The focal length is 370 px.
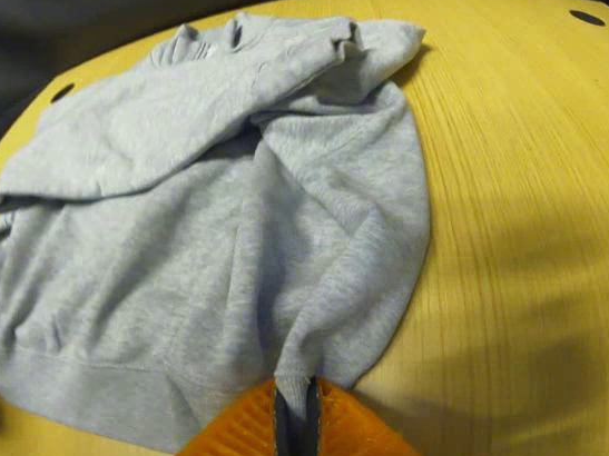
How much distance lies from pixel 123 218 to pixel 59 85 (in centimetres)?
58.7

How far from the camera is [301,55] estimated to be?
0.643 ft

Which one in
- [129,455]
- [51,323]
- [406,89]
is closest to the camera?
[129,455]

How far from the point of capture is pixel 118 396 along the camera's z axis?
0.529ft

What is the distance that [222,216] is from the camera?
21.9 cm

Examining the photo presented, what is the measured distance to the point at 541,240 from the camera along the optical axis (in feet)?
0.549

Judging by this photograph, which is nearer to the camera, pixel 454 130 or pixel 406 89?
pixel 454 130

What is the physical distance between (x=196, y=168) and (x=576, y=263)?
0.801 feet

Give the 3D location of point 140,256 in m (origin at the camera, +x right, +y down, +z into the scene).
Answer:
(-0.101, 0.019, 0.203)

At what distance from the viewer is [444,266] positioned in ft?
0.575

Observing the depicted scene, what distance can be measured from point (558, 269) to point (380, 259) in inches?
4.00

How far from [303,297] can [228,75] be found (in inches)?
9.24

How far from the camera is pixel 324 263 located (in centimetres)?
18.4

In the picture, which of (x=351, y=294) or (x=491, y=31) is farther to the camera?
(x=491, y=31)

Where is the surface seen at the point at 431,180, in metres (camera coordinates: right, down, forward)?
(0.078, -0.033, 0.208)

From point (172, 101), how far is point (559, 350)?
335 millimetres

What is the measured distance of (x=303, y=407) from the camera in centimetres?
12.7

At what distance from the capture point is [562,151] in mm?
195

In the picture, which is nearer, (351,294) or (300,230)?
(351,294)

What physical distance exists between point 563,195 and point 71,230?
35.1 cm

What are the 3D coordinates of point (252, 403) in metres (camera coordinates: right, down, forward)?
(-0.020, 0.076, 0.121)

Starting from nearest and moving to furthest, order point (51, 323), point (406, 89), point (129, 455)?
point (129, 455) → point (51, 323) → point (406, 89)

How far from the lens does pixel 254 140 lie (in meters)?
0.237
